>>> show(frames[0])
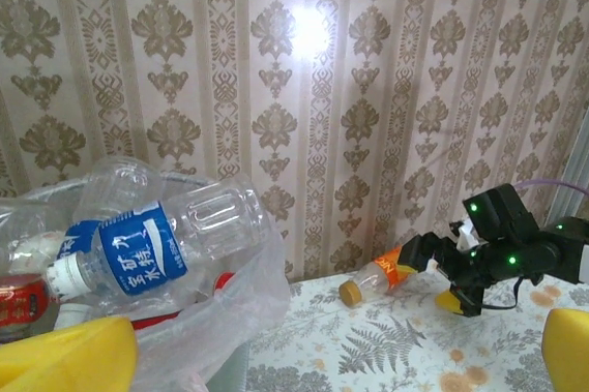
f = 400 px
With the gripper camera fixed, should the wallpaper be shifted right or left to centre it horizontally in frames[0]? Left
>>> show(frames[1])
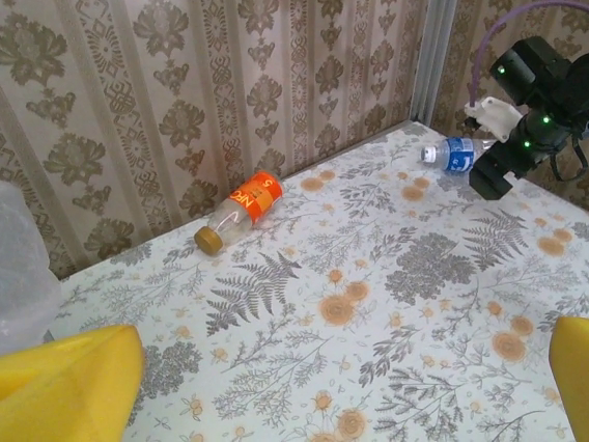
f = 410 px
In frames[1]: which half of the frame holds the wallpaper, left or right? Left
